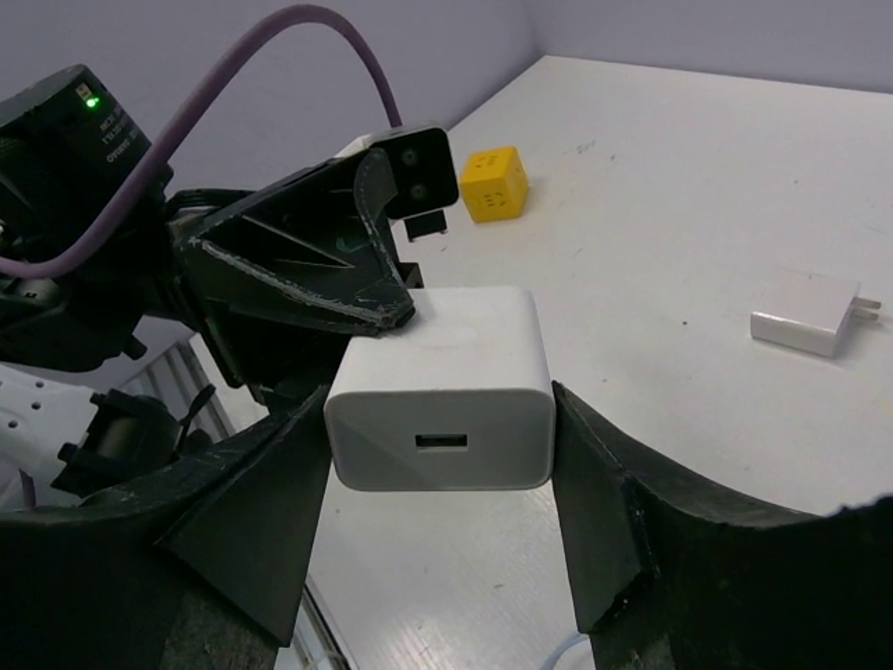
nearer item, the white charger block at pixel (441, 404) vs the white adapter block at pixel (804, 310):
the white charger block
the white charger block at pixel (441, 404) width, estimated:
5 cm
